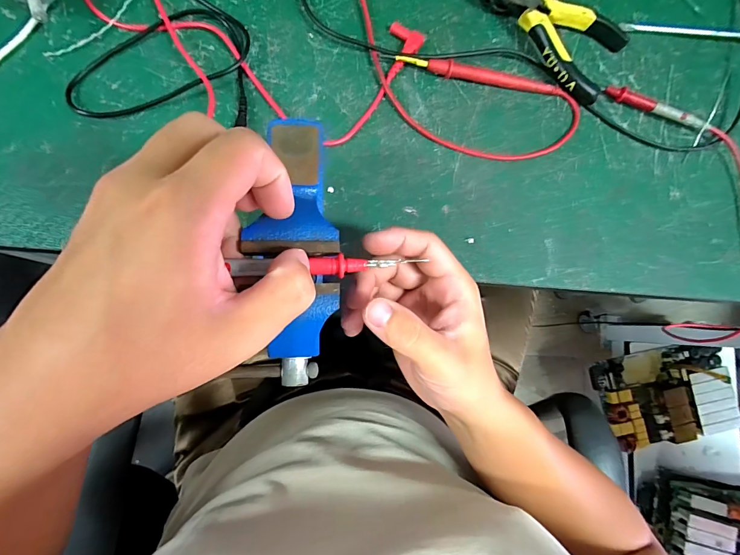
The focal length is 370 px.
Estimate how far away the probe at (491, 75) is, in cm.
32.1
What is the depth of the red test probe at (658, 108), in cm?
33.7
